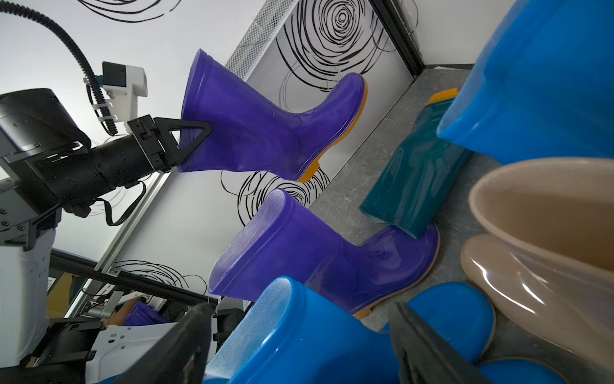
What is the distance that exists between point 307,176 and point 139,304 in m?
1.290

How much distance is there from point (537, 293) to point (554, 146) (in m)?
0.167

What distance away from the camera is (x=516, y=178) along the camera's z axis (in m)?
0.101

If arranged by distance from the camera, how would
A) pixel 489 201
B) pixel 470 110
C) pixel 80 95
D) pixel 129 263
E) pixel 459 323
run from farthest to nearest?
pixel 129 263 → pixel 80 95 → pixel 459 323 → pixel 470 110 → pixel 489 201

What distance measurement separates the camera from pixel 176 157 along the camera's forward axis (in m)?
0.312

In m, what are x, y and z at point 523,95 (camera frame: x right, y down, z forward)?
(0.167, -0.067, 0.160)

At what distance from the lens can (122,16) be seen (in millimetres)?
431

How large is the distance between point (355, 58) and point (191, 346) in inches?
26.83

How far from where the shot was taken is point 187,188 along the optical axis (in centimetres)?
61.7

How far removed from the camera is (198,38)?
0.480m

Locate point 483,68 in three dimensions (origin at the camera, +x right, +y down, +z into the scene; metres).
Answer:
(0.155, -0.097, 0.181)

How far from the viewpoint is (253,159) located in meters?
0.410

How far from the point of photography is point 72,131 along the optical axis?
255mm

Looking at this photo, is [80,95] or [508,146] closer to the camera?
[508,146]

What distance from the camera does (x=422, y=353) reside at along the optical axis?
0.233 feet

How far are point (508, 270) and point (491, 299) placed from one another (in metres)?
0.041

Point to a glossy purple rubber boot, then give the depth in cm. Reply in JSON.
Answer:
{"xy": [266, 127], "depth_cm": 38.9}

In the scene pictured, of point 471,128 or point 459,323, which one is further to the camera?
point 459,323
